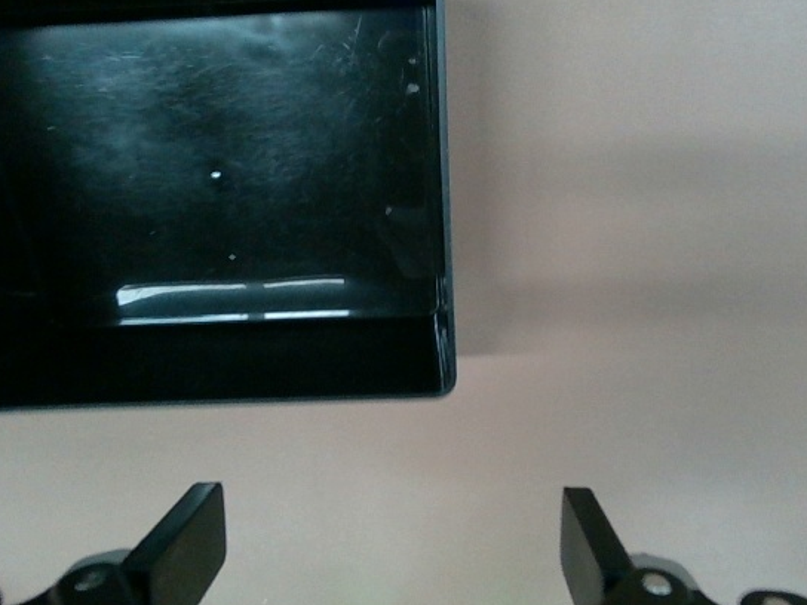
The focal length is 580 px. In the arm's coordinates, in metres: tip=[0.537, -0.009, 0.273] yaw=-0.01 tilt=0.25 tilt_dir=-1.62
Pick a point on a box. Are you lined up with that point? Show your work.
Box: at (203, 200)
Where the gripper would land: (421, 240)
Error right in the image ≈ -0.155 m
Error up in the image ≈ 0.029 m
Image right, in the arm's axes = (cos(yaw), sin(yaw)) = (cos(-0.01), sin(-0.01)) = (1.000, -0.010)
Image up, in the arm's axes = (-sin(yaw), cos(yaw)) = (0.010, 1.000)
Move = error right × image right + error up × image up = -0.155 × (1.000, -0.010) + 0.029 × (0.010, 1.000) = (-0.155, 0.031) m
Goal = tip + move = (0.537, -0.009) + (-0.155, 0.031) = (0.382, 0.022) m
Distance to move = √((-0.155)² + 0.031²) = 0.158 m
Lined up (within 0.02 m)? 0.158 ≥ 0.02, so no
